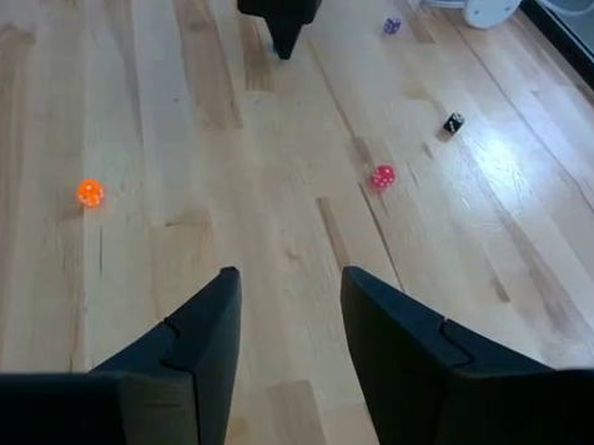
Measured against the black die @ x=453, y=125 and the small orange die @ x=90, y=191, the gripper tips sit closer to the small orange die.
The side offset from the fingertips to the pink die @ x=383, y=176 works out to 92 millimeters to the right.
The forward distance from the fingertips along the gripper's axis to the pink die @ x=383, y=176 is 241 millimeters.
